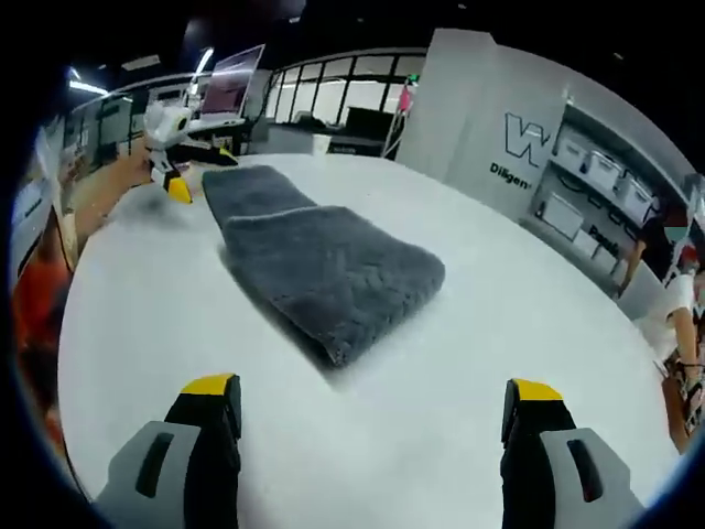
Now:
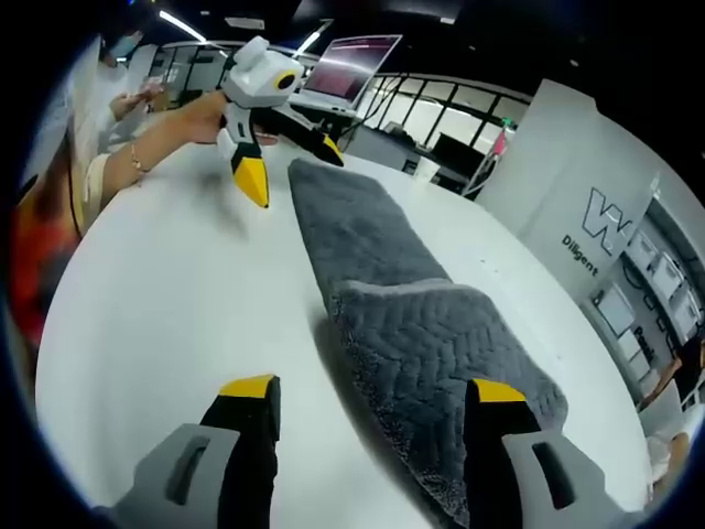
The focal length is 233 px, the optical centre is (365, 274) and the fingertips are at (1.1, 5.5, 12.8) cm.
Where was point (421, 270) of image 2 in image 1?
[296, 208]
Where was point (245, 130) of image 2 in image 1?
[166, 164]
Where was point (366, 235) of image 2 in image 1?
[256, 201]
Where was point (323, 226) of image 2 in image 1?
[226, 205]
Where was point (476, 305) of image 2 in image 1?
[335, 215]
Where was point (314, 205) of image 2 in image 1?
[220, 196]
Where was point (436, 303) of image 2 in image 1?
[300, 220]
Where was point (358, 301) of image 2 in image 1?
[235, 225]
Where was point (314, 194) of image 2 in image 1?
[220, 189]
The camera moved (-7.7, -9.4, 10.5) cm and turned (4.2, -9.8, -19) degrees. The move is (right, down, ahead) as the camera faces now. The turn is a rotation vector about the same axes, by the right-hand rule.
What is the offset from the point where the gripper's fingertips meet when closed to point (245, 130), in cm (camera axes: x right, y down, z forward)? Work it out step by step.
In image 1: (166, 164)
Lens distortion: too large to triangulate
Depth by eye: about 17.9 cm
Right of the camera: about -12.2 cm
Down from the camera: about -14.6 cm
From the fingertips = (right, down, depth) - fingertips = (-12.2, -14.6, 17.9) - (1.1, 5.5, 12.8) = (-13.3, -20.1, 5.1) cm
Is that point where the fingertips would close? no
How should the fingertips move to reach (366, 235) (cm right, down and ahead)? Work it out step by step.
In image 1: (256, 201)
Lens distortion: too large to triangulate
Depth by eye: about 27.8 cm
Right of the camera = (x - centre x) * depth / focal length = (366 - 365) * 27.8 / 233 = 0.1 cm
Down from the camera = (y - centre y) * depth / focal length = (235 - 274) * 27.8 / 233 = -4.7 cm
From the fingertips = (right, down, depth) - fingertips = (0.1, -4.7, 27.8) - (1.1, 5.5, 12.8) = (-1.0, -10.2, 15.0) cm
Is that point where the fingertips would close? no
